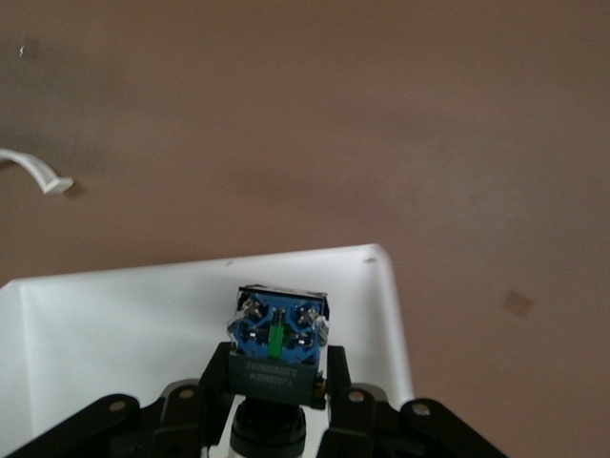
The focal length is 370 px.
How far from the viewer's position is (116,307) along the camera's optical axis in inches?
10.10

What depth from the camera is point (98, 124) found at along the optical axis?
0.480 metres

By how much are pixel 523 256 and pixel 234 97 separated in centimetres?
39.5

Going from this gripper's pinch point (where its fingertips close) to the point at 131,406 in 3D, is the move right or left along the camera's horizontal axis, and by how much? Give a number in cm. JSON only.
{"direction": "left", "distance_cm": 4.2}

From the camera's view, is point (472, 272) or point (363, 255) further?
point (472, 272)

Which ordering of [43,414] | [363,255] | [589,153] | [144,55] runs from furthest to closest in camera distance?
1. [144,55]
2. [589,153]
3. [43,414]
4. [363,255]

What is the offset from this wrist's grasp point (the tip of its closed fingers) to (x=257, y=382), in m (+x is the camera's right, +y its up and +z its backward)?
(-0.008, 0.002, 0.023)

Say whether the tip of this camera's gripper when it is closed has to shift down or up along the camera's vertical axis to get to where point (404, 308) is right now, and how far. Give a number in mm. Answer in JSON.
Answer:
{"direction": "down", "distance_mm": 33}

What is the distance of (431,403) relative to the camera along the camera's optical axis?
10.9 centimetres

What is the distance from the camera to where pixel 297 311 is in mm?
147

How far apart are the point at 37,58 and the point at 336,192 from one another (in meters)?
0.439

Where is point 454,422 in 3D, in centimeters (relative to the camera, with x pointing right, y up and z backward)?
(4.1, -5.4, -10.2)

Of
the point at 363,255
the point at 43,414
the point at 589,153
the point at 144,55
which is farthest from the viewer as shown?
the point at 144,55

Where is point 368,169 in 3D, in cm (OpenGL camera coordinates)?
(7.3, 7.3, -44.3)

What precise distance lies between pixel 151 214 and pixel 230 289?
276 millimetres

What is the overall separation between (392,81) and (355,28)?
0.080m

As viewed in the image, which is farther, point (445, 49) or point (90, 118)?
point (90, 118)

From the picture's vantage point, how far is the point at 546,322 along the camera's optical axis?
422 mm

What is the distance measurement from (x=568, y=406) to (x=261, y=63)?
54.5 centimetres

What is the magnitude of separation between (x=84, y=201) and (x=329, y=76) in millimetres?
355

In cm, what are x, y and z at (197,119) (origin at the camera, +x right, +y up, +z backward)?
(-13.9, 14.0, -46.6)

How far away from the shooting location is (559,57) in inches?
16.51

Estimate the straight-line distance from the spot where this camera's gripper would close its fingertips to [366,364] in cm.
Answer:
10.5

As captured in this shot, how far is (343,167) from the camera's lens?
0.446 meters

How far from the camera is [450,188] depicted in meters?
0.433

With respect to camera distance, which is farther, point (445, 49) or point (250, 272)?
point (445, 49)

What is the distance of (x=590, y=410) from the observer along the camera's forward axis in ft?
1.371
